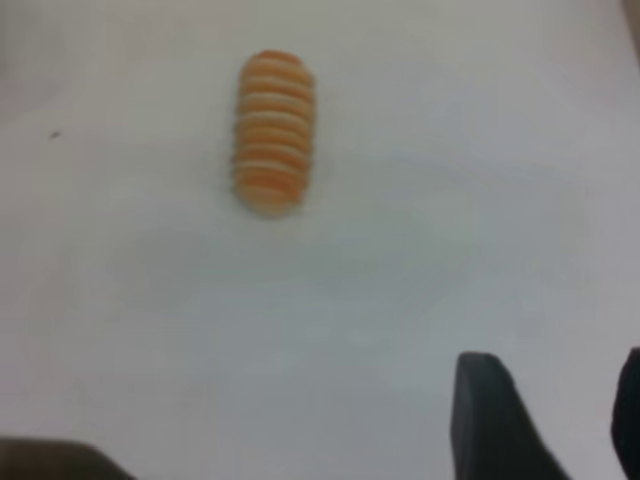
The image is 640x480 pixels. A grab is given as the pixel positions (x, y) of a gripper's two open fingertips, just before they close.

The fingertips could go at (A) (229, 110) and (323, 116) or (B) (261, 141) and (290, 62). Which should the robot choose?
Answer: A

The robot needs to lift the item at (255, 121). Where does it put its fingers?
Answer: [[223, 134], [327, 136]]

